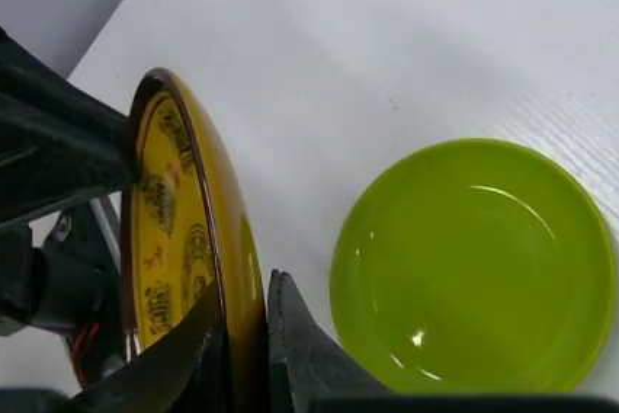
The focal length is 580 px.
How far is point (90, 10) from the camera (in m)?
0.636
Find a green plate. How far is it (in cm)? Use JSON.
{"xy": [474, 263], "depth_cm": 29.9}
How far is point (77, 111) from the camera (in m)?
0.217
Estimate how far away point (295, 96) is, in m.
0.411
